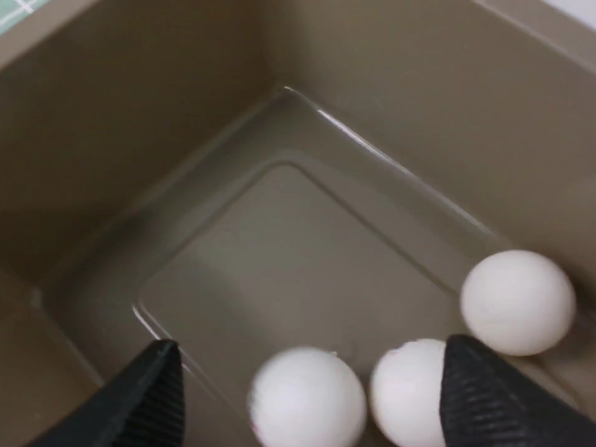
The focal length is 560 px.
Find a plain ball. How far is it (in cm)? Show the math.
Location: (518, 293)
Endpoints: (518, 250), (518, 355)
Span in pixels = 355 - 250 = 105 px
Physical span: about 3.8 cm
Depth = focal length * physical span / span in pixels = 560 * 3.8 / 105 = 20.3 cm
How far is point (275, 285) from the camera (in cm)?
24.2
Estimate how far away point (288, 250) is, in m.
0.25
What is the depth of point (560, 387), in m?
0.22
